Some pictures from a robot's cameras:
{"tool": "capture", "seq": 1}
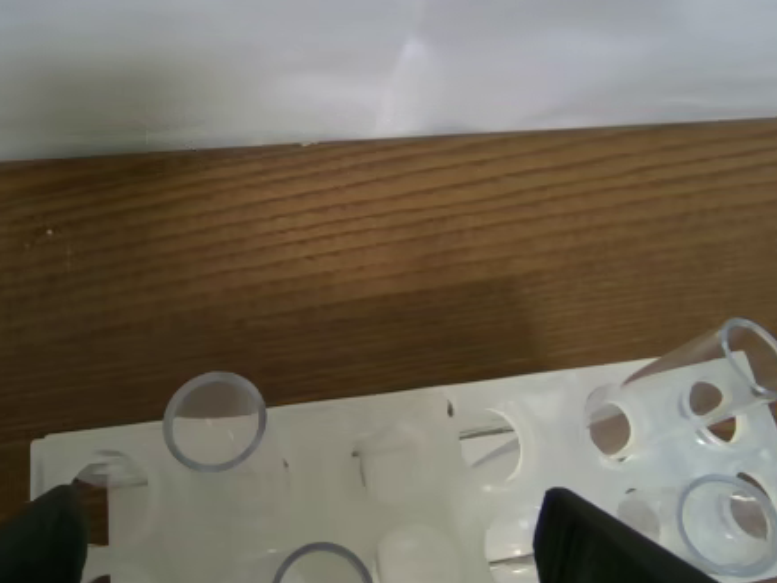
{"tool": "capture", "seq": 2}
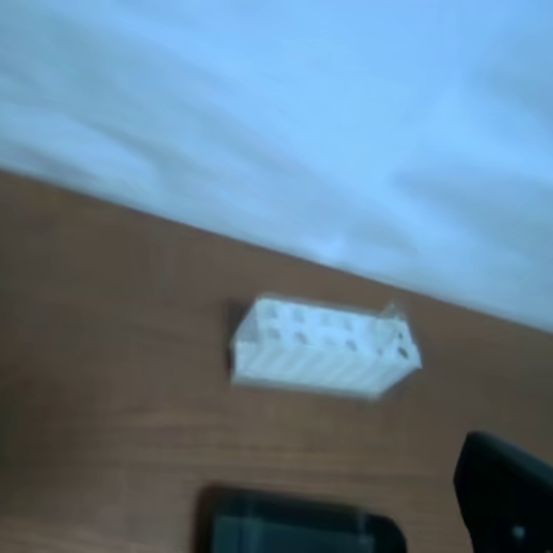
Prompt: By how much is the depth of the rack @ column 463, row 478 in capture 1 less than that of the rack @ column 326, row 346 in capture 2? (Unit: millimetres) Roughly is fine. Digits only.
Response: 376

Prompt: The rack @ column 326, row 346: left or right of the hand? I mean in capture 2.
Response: right

